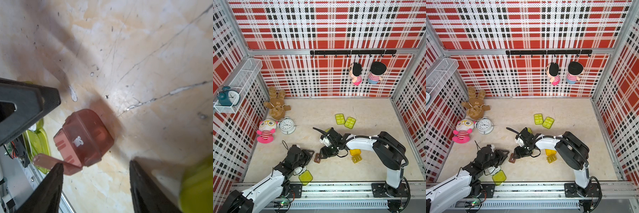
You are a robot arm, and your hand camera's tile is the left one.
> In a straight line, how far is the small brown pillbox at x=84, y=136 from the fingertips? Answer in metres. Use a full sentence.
The straight-line distance between the gripper tips and the small brown pillbox at x=84, y=136 is 0.029 m.
